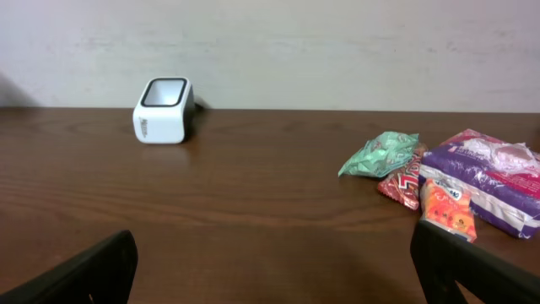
**What is the depth gap between the gripper fingertips and the teal packet at pixel (385, 154), along the approach direction only?**
Approx. 26.6 cm.

**Q: lateral offset of the teal packet at pixel (385, 154) from the end effector's fingertips.**
For the teal packet at pixel (385, 154): 15.8 cm to the right.

